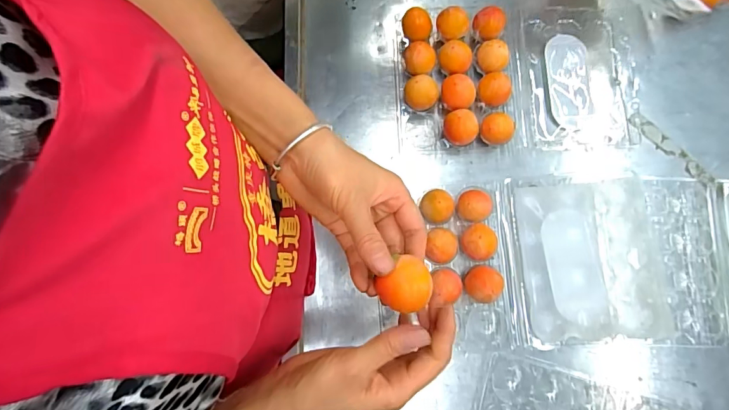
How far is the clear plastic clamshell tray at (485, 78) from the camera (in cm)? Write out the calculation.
Edges: (399, 77), (634, 74)
Real span ≈ 30.5 cm
Span in pixels = √((634 − 399)² + (77 − 74)²) = 235 px
Focal length ≈ 430 px
Distance from the camera = focal length × real span / span in pixels = 430 × 30.5 / 235 = 55.8 cm
